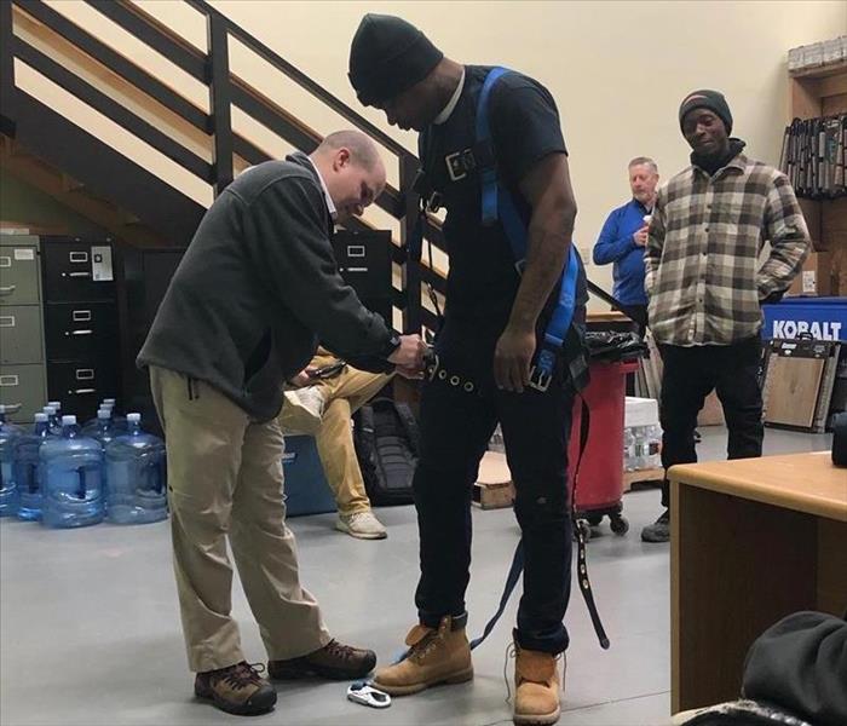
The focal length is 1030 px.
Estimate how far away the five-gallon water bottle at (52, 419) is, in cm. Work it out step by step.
Edges: (51, 401), (55, 434)
Real span: about 14.7 cm
Span in pixels = sqrt((55 - 51)^2 + (434 - 401)^2) = 33 px
Distance from the camera = focal length * real span / span in pixels = 1030 * 14.7 / 33 = 458.8 cm
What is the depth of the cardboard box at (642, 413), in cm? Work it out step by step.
Edges: (624, 412), (658, 412)
Real span: about 15.6 cm
Span in pixels = 658 - 624 = 34 px
Distance from the camera = focal length * real span / span in pixels = 1030 * 15.6 / 34 = 472.6 cm
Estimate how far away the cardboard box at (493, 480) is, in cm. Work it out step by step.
Edges: (493, 450), (493, 509)
Real span: about 25.5 cm
Span in pixels = 509 - 450 = 59 px
Distance from the camera = focal length * real span / span in pixels = 1030 * 25.5 / 59 = 445.2 cm
